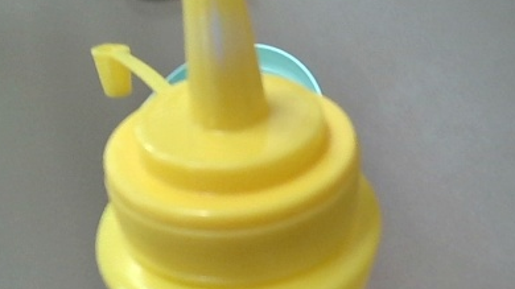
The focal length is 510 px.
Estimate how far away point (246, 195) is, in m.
0.064
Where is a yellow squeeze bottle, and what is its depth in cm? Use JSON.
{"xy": [238, 238], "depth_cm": 6.3}
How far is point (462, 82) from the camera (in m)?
0.391
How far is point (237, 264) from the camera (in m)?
0.065
